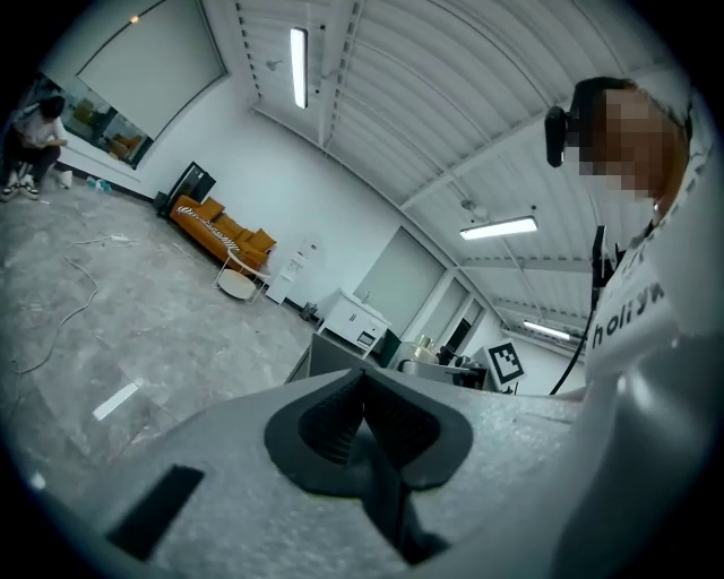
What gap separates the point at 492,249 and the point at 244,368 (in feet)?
12.786

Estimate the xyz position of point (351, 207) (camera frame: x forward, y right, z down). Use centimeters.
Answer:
(311.1, -22.0, -150.4)

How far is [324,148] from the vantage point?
2.674 metres

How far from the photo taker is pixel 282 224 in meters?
2.838

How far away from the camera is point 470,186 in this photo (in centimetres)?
192.3

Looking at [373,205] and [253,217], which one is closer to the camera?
[253,217]

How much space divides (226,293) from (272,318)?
65.5 cm

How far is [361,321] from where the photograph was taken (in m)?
2.848

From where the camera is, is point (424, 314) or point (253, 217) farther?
point (424, 314)

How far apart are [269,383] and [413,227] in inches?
142.25

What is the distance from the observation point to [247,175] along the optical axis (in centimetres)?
254.7

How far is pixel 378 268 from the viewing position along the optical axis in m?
3.438

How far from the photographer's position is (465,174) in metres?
1.817

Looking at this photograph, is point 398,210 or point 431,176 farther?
point 398,210

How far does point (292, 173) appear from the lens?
108.90 inches

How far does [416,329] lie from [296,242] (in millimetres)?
3153

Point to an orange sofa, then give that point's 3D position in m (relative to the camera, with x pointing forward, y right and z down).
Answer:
(221,227), at (2.399, -2.463, -1.009)

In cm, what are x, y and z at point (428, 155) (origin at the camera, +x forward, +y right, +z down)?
(190.4, 88.4, -176.5)
